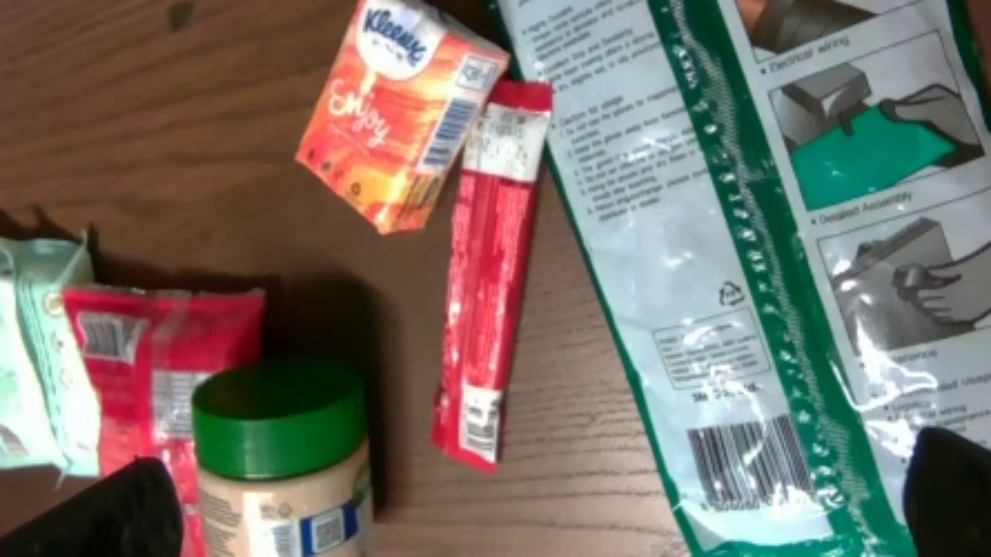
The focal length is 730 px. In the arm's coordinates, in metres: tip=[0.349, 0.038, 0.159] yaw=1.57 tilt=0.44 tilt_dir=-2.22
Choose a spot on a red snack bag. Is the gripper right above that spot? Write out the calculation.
Red snack bag: pixel (493, 221)
Going straight down, the gripper lands at: (692, 275)
Error right in the image ~ -0.071 m
Error up in the image ~ 0.014 m
Image right, in the arm's axes = (cos(yaw), sin(yaw)) = (cos(1.57), sin(1.57)) = (0.001, 1.000)
Image up, in the arm's axes = (-sin(yaw), cos(yaw)) = (-1.000, 0.001)
Move = error right * image right + error up * image up = -0.071 * (0.001, 1.000) + 0.014 * (-1.000, 0.001) = (-0.014, -0.071) m
Target = tip + move = (0.349, 0.038) + (-0.014, -0.071) = (0.335, -0.033) m
Length of the move = sqrt((-0.014)**2 + (-0.071)**2) = 0.072 m
Lined up (within 0.02 m)? 0.072 >= 0.02, so no
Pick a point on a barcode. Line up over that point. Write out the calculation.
Barcode: pixel (749, 460)
Going straight down, the gripper lands at: (692, 275)
Error right in the image ~ 0.022 m
Error up in the image ~ -0.062 m
Image right, in the arm's axes = (cos(yaw), sin(yaw)) = (cos(1.57), sin(1.57)) = (0.001, 1.000)
Image up, in the arm's axes = (-sin(yaw), cos(yaw)) = (-1.000, 0.001)
Move = error right * image right + error up * image up = 0.022 * (0.001, 1.000) + (-0.062) * (-1.000, 0.001) = (0.062, 0.022) m
Target = tip + move = (0.349, 0.038) + (0.062, 0.022) = (0.411, 0.060) m
Length of the move = sqrt(0.062**2 + 0.022**2) = 0.066 m
Lined up before the move (within 0.02 m)? 0.066 >= 0.02, so no
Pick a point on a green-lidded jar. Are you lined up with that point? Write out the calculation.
Green-lidded jar: pixel (279, 411)
Going straight down, the gripper lands at: (692, 275)
Error right in the image ~ -0.143 m
Error up in the image ~ -0.056 m
Image right, in the arm's axes = (cos(yaw), sin(yaw)) = (cos(1.57), sin(1.57)) = (0.001, 1.000)
Image up, in the arm's axes = (-sin(yaw), cos(yaw)) = (-1.000, 0.001)
Move = error right * image right + error up * image up = -0.143 * (0.001, 1.000) + (-0.056) * (-1.000, 0.001) = (0.056, -0.143) m
Target = tip + move = (0.349, 0.038) + (0.056, -0.143) = (0.405, -0.105) m
Length of the move = sqrt(0.056**2 + (-0.143)**2) = 0.154 m
Lined up (within 0.02 m)? 0.154 >= 0.02, so no
